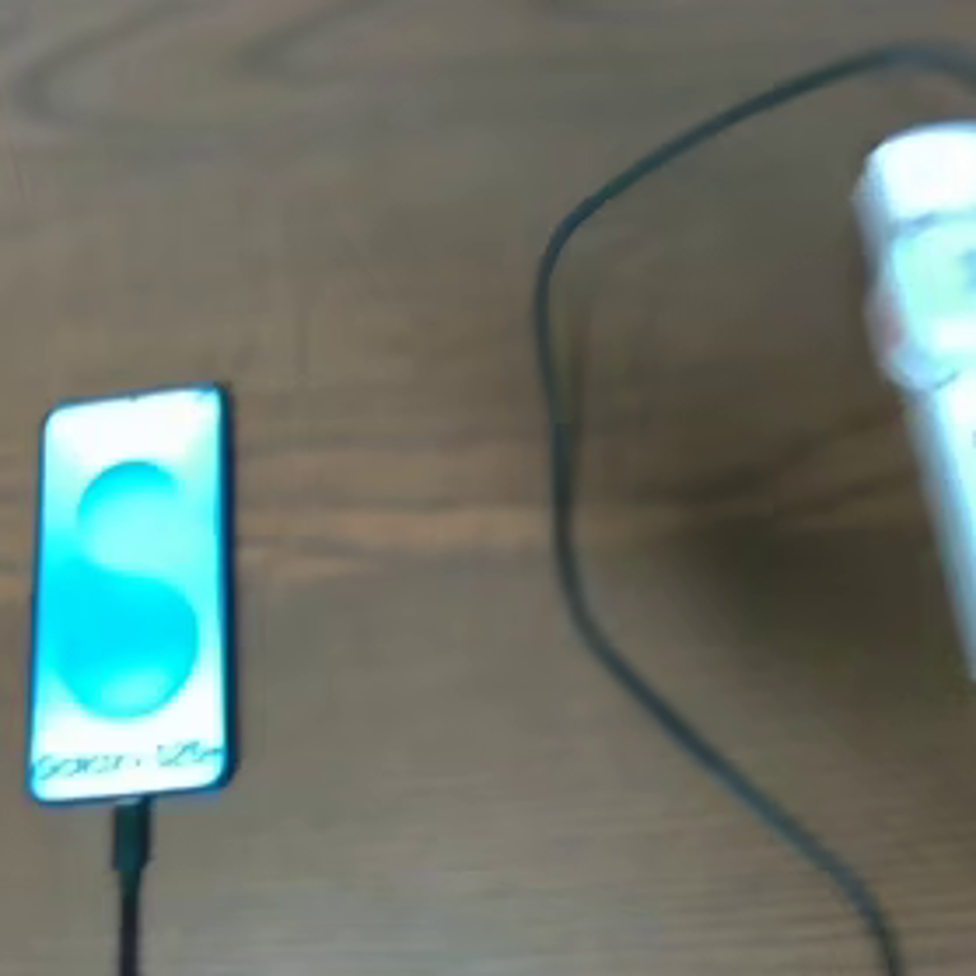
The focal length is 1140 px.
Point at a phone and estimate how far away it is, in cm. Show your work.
Pixel: (131, 715)
Edges: (36, 594), (229, 594)
Apparent size = 229 - 36 = 193 px
True size ~ 7.3 cm
Distance = focal length * true size / apparent size = 1140 * 7.3 / 193 = 43.1 cm
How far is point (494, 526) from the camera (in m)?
0.415
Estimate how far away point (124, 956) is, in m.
0.382
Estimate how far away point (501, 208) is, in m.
0.459
